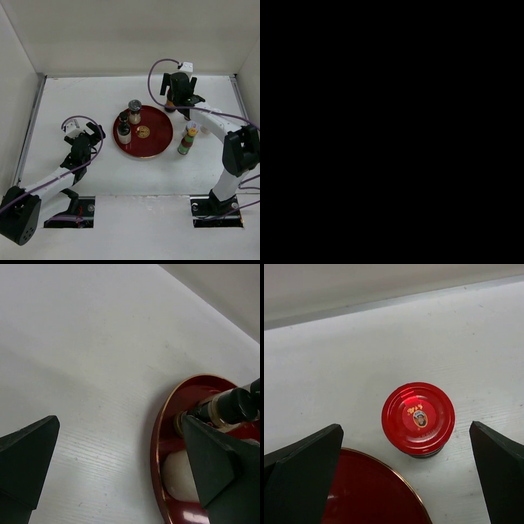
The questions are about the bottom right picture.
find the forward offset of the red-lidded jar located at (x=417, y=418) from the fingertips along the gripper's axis 3cm ahead.
